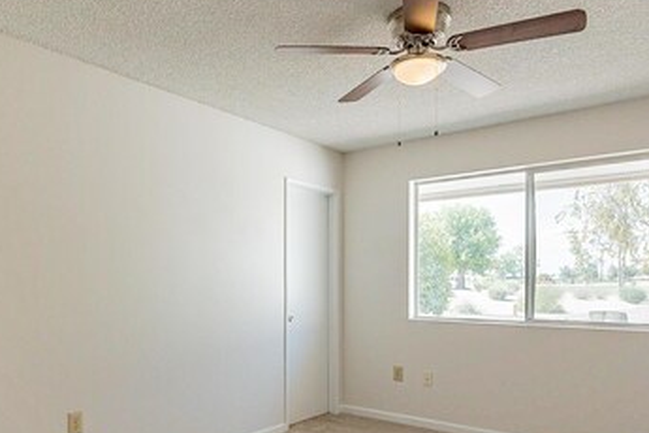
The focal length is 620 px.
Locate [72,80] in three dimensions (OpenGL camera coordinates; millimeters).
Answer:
(-1366, 732, -3318)

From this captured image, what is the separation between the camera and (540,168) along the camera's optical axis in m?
4.66

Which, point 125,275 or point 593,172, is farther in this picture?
point 593,172

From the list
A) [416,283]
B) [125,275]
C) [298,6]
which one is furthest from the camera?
[416,283]

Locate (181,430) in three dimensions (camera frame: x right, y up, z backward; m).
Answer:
(-0.91, -1.36, -3.77)

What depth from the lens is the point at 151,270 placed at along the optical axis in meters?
3.68

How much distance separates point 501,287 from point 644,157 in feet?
4.12

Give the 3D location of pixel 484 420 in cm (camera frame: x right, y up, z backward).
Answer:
(117, -152, -462)

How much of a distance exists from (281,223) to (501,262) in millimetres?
1683

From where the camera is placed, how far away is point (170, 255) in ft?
12.5

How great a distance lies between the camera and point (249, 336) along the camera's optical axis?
4398 mm

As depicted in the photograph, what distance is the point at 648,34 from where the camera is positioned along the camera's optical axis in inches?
129

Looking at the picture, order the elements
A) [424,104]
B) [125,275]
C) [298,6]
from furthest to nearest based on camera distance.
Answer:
1. [424,104]
2. [125,275]
3. [298,6]

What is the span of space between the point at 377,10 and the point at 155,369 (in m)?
2.34

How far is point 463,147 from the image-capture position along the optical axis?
4.97m

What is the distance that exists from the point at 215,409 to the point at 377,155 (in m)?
2.56

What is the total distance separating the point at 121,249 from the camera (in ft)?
11.5

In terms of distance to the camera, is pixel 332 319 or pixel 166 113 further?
pixel 332 319

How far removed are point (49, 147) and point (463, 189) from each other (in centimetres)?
316

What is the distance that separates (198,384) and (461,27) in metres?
2.59

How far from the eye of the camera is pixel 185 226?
3941mm

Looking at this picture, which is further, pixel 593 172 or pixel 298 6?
pixel 593 172

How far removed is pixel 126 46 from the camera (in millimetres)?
3206
